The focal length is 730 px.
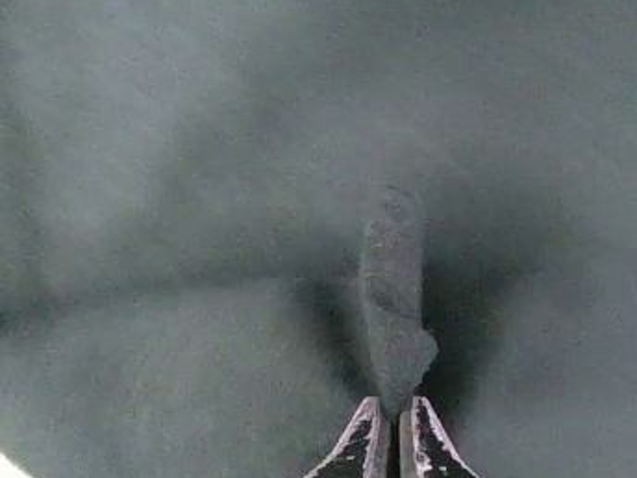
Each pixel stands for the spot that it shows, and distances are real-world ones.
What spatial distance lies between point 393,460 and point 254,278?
0.075 metres

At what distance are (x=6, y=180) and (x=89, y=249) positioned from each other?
0.022 m

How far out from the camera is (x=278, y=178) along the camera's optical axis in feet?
0.537

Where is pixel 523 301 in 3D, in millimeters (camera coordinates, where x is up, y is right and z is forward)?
(-15, 50, 171)

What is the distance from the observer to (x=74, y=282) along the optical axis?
175 mm

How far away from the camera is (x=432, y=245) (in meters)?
0.168

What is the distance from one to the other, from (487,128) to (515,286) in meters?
0.039

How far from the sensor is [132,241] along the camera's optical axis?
0.169 metres

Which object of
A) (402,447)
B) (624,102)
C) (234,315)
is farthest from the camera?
(234,315)

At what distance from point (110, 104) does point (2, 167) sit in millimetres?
28

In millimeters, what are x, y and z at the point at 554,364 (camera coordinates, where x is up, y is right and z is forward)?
(-32, 60, 177)

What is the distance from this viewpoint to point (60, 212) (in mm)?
168

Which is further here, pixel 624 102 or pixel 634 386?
pixel 634 386

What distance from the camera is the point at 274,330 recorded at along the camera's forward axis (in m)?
0.172

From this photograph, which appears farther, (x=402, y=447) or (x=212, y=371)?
(x=212, y=371)

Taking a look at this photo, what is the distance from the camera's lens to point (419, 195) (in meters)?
0.164

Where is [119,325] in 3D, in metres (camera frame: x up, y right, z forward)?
(-0.021, -0.047, 0.179)

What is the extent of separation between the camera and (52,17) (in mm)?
155

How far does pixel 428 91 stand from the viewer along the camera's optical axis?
15.6 centimetres

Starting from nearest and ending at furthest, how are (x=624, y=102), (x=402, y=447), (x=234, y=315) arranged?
(x=402, y=447) → (x=624, y=102) → (x=234, y=315)

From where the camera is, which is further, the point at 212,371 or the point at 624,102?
the point at 212,371

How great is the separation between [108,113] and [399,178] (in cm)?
6.2
